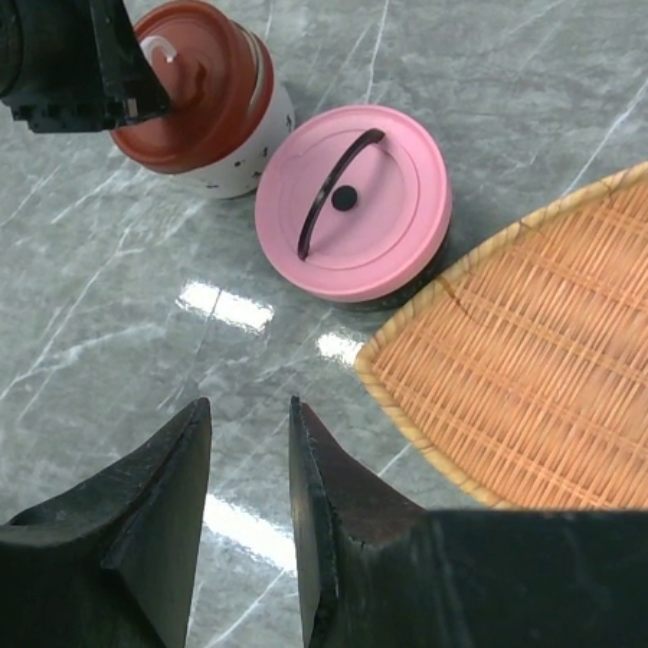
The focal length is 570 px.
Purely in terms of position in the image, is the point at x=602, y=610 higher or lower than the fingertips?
Lower.
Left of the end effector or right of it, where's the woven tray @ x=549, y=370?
Right.
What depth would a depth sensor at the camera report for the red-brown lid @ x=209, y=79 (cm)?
Approximately 37.1 cm.
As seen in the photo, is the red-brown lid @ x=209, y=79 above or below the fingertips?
Above.
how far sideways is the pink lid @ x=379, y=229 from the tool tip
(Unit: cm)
7.1 cm right.
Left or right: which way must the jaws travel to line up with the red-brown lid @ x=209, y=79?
Left.
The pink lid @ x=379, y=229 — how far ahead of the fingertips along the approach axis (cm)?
Approximately 18.8 cm.
